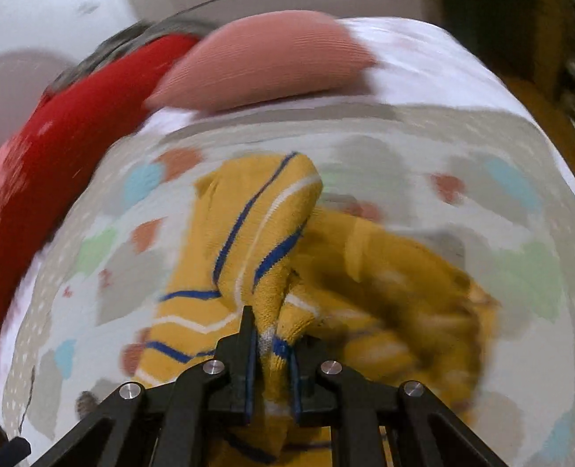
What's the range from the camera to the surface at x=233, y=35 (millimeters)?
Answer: 395 mm
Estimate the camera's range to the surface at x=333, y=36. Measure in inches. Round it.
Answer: 14 in
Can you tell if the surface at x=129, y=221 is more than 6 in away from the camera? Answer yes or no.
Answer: yes
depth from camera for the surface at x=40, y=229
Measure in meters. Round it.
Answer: 0.38 m
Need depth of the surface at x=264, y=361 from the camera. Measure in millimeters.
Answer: 91 mm
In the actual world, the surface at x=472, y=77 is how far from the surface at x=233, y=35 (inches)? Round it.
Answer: 21 in
